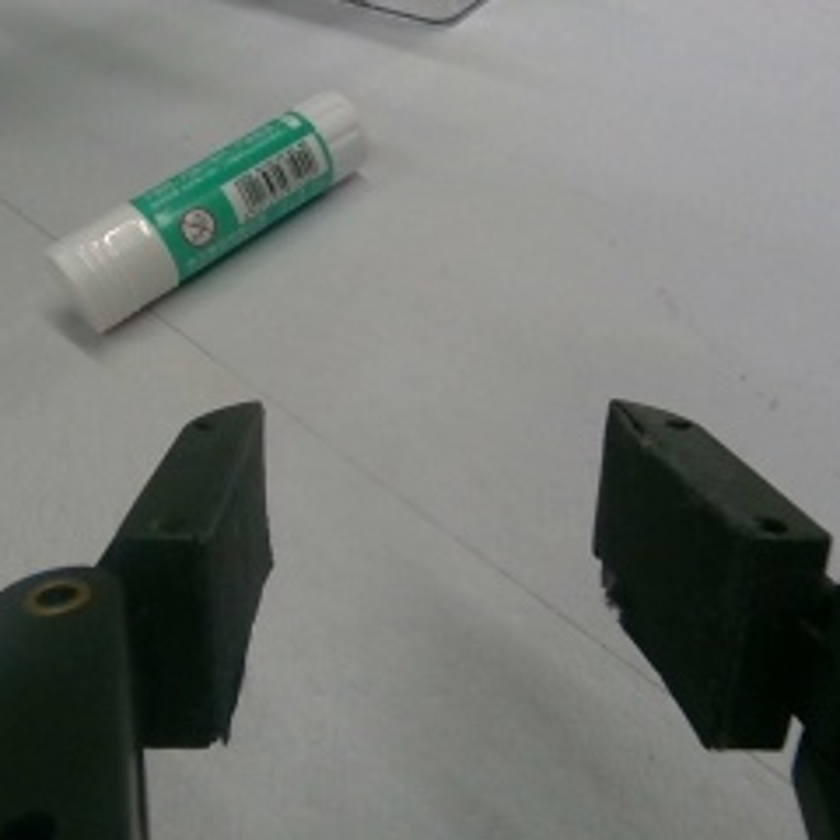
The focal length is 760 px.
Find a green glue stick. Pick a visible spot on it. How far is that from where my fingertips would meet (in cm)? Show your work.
Where the fingertips would meet: pixel (425, 477), depth: about 11.2 cm
Green glue stick: pixel (127, 257), depth: about 19.5 cm
Forward = object depth - fingertip depth = 19.5 - 11.2 = 8.3 cm
Right of the fingertips: about -7.0 cm
Down from the fingertips: about -5.0 cm
Distance = sqrt(forward^2 + right^2 + down^2) = sqrt(8.3^2 + (-7.0)^2 + (-5.0)^2) = 12.0 cm
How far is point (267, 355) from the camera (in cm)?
19.4
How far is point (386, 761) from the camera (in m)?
0.132
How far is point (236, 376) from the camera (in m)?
0.191
